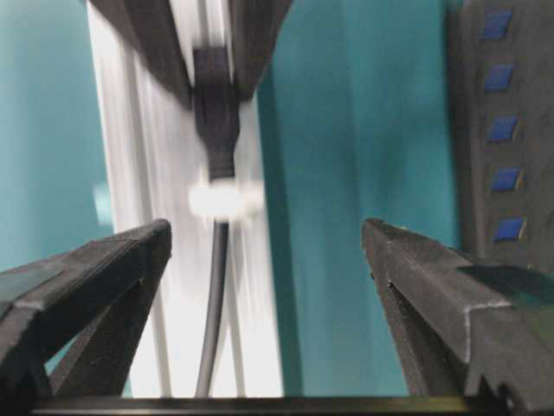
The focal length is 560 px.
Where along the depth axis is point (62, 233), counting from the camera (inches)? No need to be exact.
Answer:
approximately 10 inches
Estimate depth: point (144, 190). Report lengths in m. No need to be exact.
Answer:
approximately 0.22 meters
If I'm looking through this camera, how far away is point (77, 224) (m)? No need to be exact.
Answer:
approximately 0.24 meters
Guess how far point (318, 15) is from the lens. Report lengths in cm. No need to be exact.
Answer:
approximately 25 centimeters
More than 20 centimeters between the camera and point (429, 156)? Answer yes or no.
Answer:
yes
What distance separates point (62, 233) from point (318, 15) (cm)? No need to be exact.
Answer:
approximately 15 centimeters
